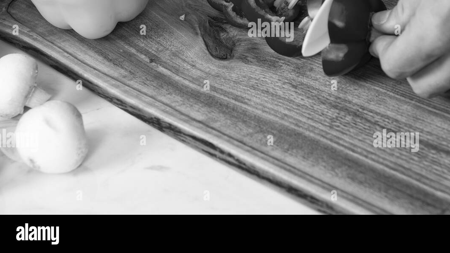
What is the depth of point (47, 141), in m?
0.612
